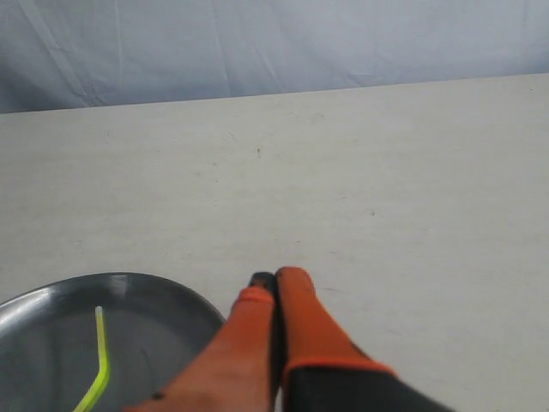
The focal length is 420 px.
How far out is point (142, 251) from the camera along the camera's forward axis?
15.43 inches

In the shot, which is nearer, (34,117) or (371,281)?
(371,281)

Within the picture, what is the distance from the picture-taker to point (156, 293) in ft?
1.102

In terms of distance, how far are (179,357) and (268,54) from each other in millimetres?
435

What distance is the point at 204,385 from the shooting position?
66 mm

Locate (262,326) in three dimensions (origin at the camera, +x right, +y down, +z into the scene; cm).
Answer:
(-0.2, 2.8, 8.5)

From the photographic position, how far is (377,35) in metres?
0.584

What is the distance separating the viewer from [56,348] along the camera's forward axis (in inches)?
12.32

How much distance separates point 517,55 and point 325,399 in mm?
676

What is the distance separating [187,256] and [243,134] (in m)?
0.215

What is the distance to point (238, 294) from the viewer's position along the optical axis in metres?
0.344

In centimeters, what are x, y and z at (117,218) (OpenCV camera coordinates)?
(-15.7, 3.3, 43.1)

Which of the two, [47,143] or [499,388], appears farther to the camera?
[47,143]

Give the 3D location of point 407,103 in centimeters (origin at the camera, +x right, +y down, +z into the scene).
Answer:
(18.7, -11.4, 58.7)

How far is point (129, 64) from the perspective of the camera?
0.617 m

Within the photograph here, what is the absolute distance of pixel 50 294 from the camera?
0.342 meters

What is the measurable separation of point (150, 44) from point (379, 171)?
36.5cm

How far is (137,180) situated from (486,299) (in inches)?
14.37

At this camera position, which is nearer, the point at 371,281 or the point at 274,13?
the point at 371,281

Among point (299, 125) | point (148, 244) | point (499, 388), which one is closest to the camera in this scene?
point (499, 388)

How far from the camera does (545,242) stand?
36.9 cm

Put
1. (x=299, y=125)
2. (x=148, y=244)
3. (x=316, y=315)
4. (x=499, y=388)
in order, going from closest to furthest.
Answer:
(x=316, y=315) < (x=499, y=388) < (x=148, y=244) < (x=299, y=125)

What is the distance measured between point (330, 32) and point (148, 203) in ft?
1.110
